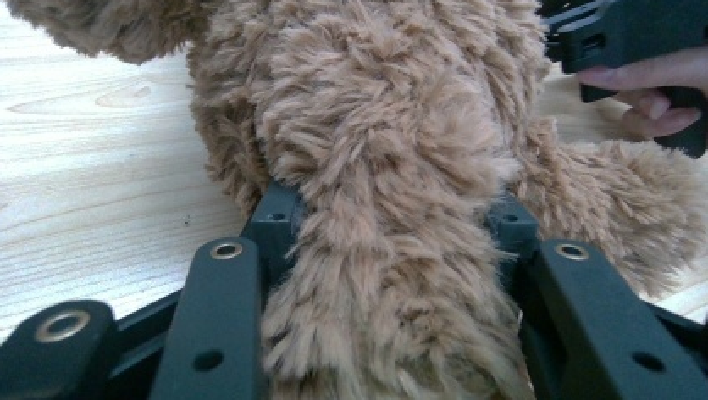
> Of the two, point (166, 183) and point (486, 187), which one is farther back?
point (166, 183)
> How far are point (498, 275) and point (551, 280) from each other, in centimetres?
1.4 cm
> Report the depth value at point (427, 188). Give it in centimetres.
7.9 cm
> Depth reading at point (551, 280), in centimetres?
6.6 cm
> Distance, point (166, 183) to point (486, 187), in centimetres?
15.5 cm
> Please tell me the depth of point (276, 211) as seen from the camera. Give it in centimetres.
8.2 cm
